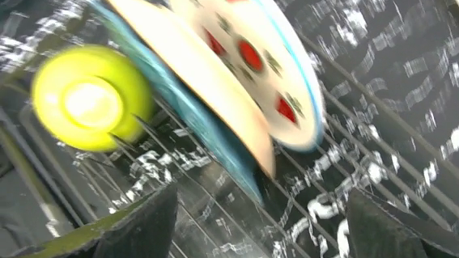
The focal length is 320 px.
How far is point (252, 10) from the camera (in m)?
0.22
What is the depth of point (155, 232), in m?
0.12
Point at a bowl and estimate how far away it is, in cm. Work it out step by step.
Location: (91, 91)
Edges: (44, 126), (140, 73)
Size in pixels = sqrt((140 - 44)**2 + (126 - 73)**2) = 110 px
Actual size ~ 10.0 cm
Distance = focal length * actual size / size in pixels = 320 * 10.0 / 110 = 29.1 cm
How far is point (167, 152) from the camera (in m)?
0.38
